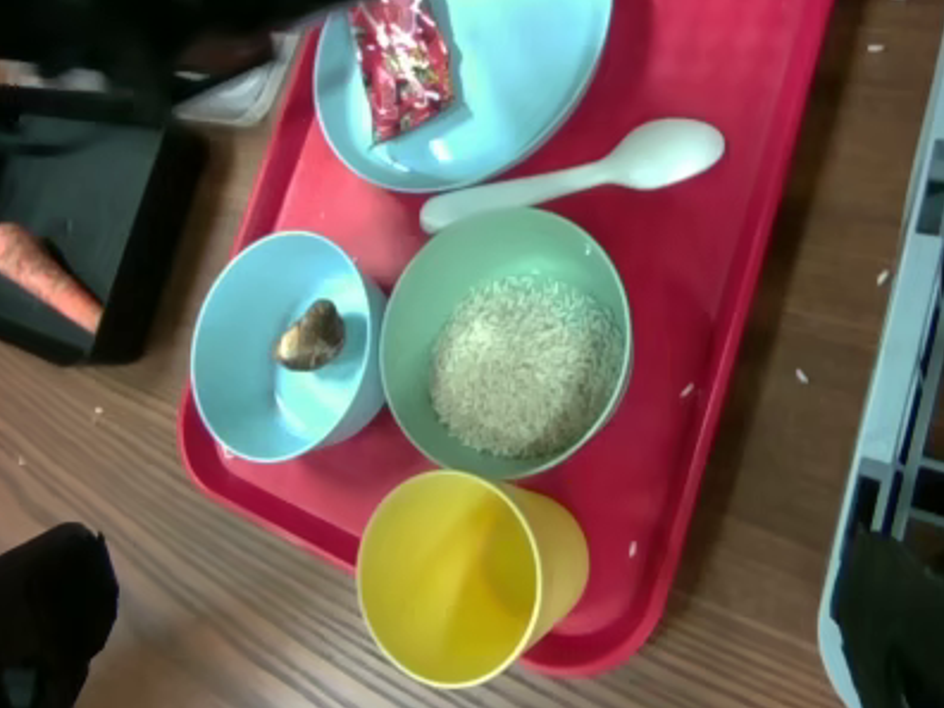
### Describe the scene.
A red tray sits on a wood-grain surface, holding colourful dishes, a cup and a pale spoon. One bowl holds white rice-like grains, another holds a small shiny brown lump, and a blue plate holds a shiny red packet. A black container is on the left, a pale rack-like object is on the right, and a few loose grains are scattered about.

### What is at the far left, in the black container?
An orange carrot-like object

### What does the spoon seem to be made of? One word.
Plastic

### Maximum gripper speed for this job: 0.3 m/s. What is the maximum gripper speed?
0.3 m/s

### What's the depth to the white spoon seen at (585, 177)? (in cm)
37.8

